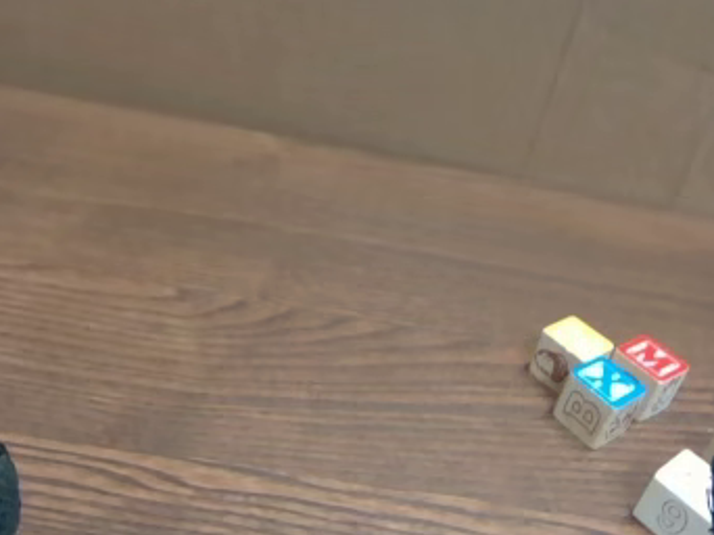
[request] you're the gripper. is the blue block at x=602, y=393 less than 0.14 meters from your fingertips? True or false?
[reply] False.
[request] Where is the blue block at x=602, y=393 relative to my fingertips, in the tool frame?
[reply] 0.121 meters right; 0.145 meters down; 0.199 meters forward.
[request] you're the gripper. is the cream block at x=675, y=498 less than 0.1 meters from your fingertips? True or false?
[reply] False.
